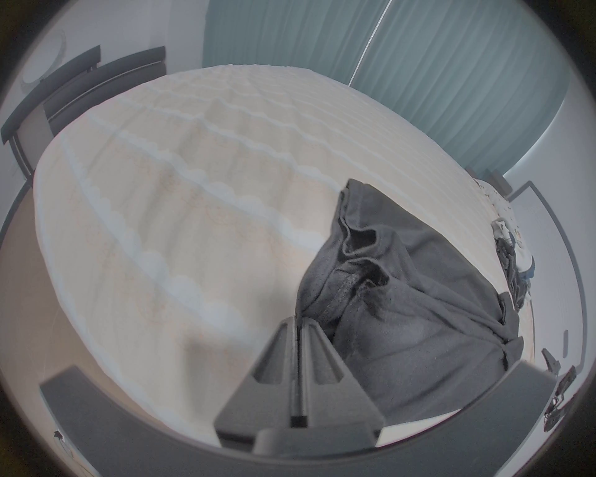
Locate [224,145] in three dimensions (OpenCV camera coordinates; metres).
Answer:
(-0.079, -0.101, 0.151)

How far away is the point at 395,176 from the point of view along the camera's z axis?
23.1cm

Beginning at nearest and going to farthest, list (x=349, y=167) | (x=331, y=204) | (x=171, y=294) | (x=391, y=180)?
(x=171, y=294) → (x=331, y=204) → (x=349, y=167) → (x=391, y=180)

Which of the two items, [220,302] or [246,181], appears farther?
[246,181]

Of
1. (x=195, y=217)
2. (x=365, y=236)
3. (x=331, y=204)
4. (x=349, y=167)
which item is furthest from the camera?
(x=349, y=167)

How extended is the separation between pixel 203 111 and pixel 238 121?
0.200ft

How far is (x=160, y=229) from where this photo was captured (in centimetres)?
9.2

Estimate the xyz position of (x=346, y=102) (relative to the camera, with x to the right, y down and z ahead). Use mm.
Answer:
(157, -437, 408)

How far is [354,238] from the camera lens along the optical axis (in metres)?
0.130

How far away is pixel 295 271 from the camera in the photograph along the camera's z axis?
108mm

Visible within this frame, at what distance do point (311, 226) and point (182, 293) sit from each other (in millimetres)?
103

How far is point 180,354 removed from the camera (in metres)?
0.065

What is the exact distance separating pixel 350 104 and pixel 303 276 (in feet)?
1.901

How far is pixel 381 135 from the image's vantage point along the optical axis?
0.324 meters

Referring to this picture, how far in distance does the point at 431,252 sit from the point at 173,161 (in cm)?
29.2

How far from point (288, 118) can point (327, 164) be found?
12.1 cm

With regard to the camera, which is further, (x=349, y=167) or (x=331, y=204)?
(x=349, y=167)

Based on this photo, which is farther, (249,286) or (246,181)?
(246,181)

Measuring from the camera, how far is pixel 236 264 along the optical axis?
0.326ft

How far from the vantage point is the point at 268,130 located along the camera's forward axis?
0.615 ft

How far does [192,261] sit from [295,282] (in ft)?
0.225

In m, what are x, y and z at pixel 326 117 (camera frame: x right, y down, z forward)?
(0.057, -0.242, 0.270)

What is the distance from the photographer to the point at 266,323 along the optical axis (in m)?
0.088
